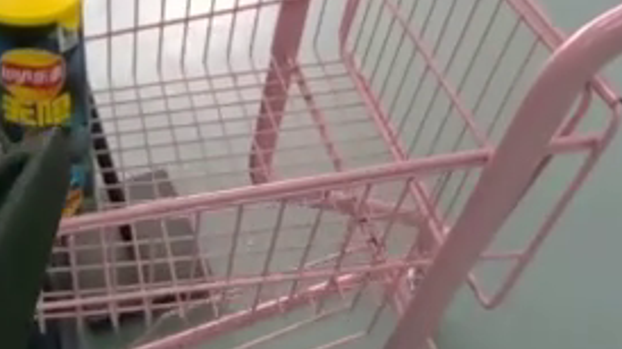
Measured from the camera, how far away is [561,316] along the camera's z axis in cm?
126.2

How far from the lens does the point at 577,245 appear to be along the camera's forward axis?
134.8cm

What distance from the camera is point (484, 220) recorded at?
1.566ft

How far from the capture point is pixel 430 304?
545 millimetres

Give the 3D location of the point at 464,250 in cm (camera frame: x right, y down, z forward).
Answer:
(10.2, 5.1, 50.0)

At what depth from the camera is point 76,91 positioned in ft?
1.692

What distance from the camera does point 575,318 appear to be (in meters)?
1.259

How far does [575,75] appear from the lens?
41.0 cm

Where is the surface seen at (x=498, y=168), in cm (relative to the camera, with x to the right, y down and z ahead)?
(11.1, -0.3, 44.8)

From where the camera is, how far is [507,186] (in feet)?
1.494

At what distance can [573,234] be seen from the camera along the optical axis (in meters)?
1.361
